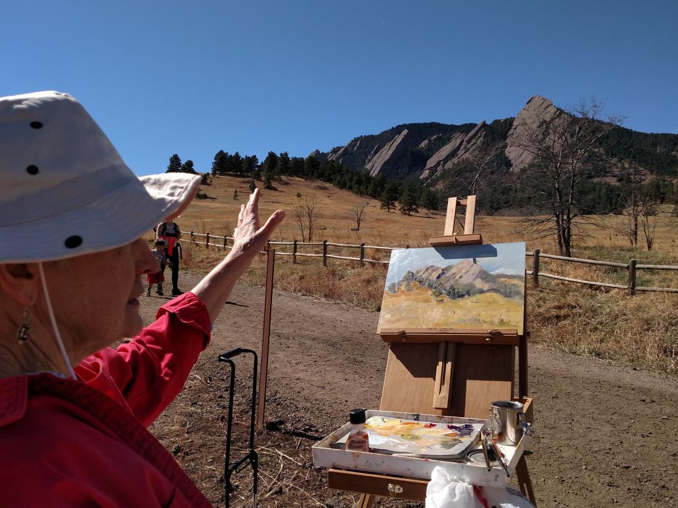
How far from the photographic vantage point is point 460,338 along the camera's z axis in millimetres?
3259

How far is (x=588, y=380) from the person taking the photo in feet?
21.3

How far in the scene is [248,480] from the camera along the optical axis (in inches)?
150

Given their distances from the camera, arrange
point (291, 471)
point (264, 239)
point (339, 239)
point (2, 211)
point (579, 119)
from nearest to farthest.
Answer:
point (2, 211) < point (264, 239) < point (291, 471) < point (579, 119) < point (339, 239)

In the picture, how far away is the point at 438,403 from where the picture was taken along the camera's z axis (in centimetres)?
308

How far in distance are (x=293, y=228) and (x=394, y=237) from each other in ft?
33.0

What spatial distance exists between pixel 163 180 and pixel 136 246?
6.4 inches

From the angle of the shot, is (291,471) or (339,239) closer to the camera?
(291,471)

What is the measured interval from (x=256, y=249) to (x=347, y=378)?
471cm

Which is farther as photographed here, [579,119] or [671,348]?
[579,119]

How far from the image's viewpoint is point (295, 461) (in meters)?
4.15

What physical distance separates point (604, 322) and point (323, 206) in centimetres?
5043

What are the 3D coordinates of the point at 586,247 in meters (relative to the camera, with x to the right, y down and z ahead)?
(10.42, -0.28, 22.00)

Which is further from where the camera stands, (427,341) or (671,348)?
(671,348)

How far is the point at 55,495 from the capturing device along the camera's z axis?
2.57ft

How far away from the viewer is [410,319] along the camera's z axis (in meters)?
3.54

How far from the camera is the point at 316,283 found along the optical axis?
13.8m

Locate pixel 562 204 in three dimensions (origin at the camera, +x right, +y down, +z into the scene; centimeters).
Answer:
(750, -168, 1758)

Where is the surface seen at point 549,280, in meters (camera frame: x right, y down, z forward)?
(4.70, 0.60, 11.65)

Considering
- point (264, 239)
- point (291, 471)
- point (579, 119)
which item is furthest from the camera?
point (579, 119)

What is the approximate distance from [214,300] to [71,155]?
0.98 meters

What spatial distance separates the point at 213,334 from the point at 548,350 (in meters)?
5.17

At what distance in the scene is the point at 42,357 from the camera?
1.02m
